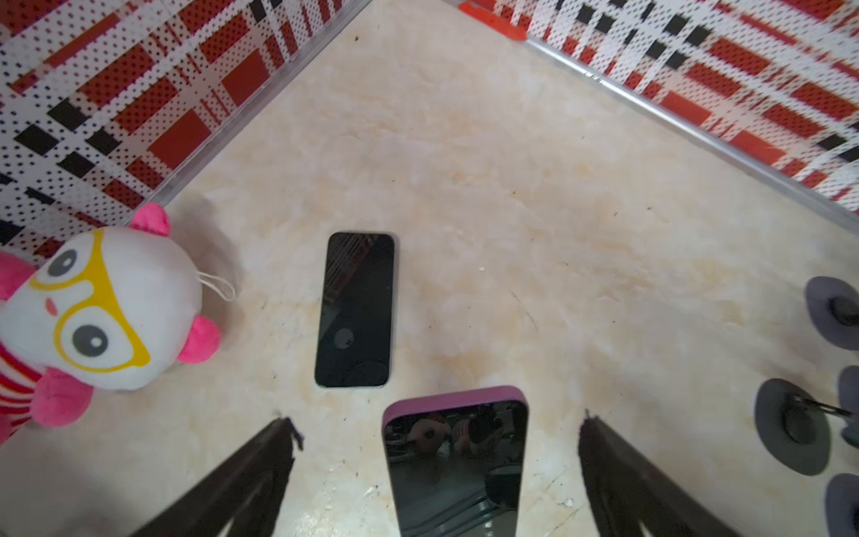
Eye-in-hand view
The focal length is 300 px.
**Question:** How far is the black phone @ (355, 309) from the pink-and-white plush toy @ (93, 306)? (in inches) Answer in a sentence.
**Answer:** The estimated distance from the pink-and-white plush toy @ (93, 306) to the black phone @ (355, 309) is 7.4 inches.

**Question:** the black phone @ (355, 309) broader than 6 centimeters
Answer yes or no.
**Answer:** Yes

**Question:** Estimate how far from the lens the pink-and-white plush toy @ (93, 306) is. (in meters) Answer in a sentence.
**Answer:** In this image, the depth of the pink-and-white plush toy @ (93, 306) is roughly 0.216 meters.

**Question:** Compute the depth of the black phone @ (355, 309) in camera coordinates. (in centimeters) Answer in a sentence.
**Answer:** In camera coordinates, the black phone @ (355, 309) has a depth of 30.5 centimeters.

